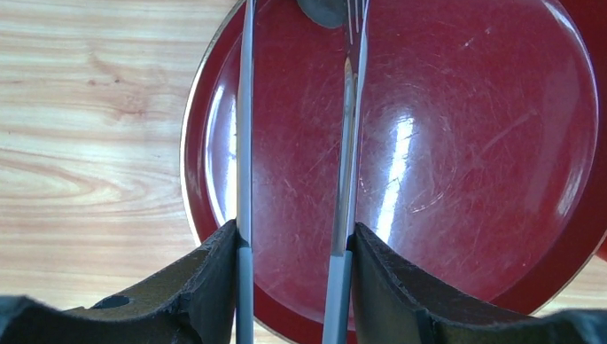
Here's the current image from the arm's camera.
The estimated depth of point <269, 226> from the camera is 27.4 centimeters.
The camera's distance to the round dark red plate at pixel <466, 144> comes out to 27.0 centimeters.
From the viewpoint of this photo, point <223, 35> is 21.7 centimeters away.
Out of point <136, 216> and point <352, 286>, closest to the camera is point <352, 286>.
